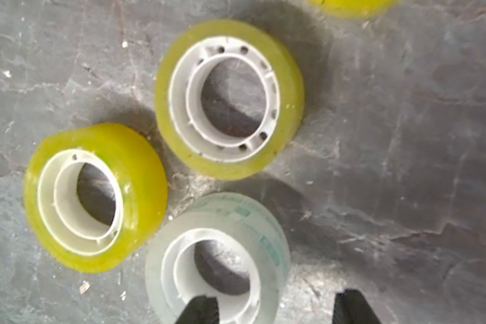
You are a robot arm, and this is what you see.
the tape roll at (88, 244) grasp width: 52 mm.
the tape roll at (88, 244) camera depth: 128 mm.
